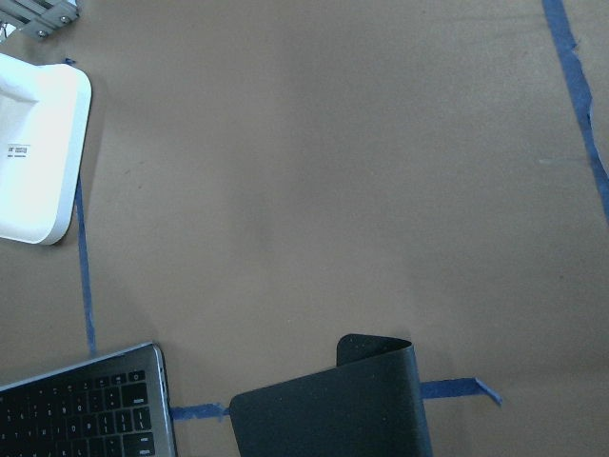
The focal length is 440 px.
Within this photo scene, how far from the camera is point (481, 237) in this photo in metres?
0.26

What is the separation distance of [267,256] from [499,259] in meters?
0.15

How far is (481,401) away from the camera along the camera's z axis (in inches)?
9.96

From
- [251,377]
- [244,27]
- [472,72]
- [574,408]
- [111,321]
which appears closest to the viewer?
[574,408]

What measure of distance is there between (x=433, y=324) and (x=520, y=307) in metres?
0.05

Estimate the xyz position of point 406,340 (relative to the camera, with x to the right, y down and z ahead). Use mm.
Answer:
(63, 71, 274)

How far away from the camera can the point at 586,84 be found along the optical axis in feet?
0.81

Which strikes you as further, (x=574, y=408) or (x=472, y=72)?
(x=472, y=72)

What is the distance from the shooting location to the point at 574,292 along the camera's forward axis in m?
0.24

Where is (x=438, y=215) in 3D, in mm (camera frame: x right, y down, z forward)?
(82, -7, 274)

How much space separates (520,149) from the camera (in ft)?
0.85

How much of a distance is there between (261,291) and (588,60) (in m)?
0.25

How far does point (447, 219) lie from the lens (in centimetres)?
27.1

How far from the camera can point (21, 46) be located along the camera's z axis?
47.0cm

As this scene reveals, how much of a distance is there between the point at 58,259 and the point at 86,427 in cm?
15.2

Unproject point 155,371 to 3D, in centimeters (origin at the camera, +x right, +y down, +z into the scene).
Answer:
(-11.6, 11.2, 33.9)

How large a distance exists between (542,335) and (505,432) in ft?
0.19

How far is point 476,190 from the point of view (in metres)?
0.27

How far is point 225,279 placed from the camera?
0.33 metres

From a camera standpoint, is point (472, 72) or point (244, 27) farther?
point (244, 27)

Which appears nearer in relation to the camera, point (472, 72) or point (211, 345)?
point (472, 72)

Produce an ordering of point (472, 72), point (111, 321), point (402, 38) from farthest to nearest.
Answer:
point (111, 321) > point (402, 38) > point (472, 72)

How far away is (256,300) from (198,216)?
0.09 metres
